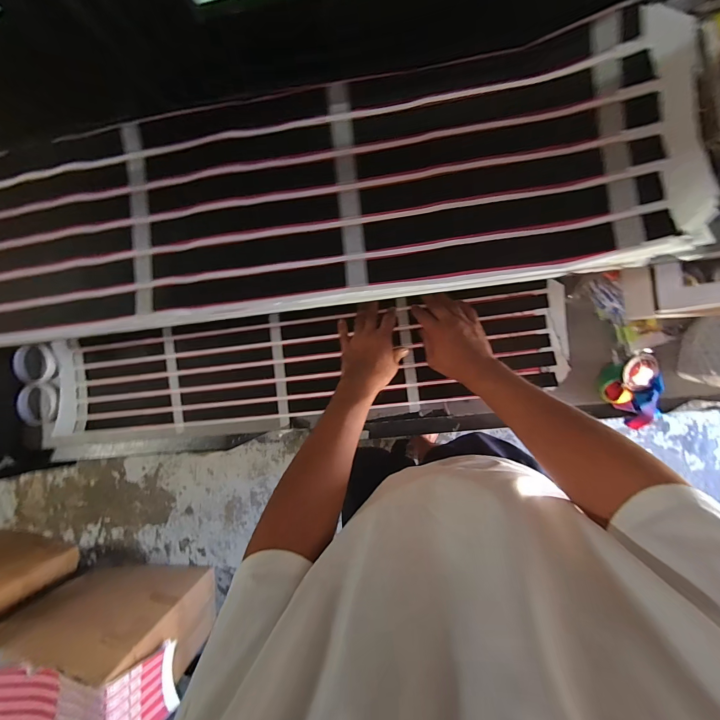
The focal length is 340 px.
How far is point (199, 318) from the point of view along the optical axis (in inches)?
13.93

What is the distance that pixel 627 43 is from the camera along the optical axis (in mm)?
287

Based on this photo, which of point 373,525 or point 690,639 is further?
point 373,525

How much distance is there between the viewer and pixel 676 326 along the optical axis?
550 millimetres

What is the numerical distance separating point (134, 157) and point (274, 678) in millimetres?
482

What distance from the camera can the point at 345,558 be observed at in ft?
1.059

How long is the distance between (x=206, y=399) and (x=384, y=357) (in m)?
0.383

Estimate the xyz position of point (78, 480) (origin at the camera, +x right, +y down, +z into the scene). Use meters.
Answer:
(-1.380, 0.588, 1.681)

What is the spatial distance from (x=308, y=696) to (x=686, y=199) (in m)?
0.459

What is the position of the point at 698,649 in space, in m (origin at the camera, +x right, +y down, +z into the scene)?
(0.198, 0.169, 0.200)

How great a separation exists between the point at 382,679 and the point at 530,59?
51.1 centimetres

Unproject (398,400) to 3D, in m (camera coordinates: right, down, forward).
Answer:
(0.070, 0.075, 0.627)

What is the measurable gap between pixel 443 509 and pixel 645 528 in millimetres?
169

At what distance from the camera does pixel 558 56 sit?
306mm

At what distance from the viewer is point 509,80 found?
1.066 ft

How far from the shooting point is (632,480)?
322 millimetres

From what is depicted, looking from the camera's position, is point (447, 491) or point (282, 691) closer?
point (282, 691)

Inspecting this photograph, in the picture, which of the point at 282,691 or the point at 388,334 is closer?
the point at 282,691

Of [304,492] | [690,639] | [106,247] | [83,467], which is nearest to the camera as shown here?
[690,639]

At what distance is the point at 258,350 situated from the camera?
2.162 feet

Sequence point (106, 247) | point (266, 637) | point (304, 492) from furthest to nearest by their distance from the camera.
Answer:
point (106, 247) → point (304, 492) → point (266, 637)

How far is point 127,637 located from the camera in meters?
1.303

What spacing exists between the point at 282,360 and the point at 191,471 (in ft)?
3.927
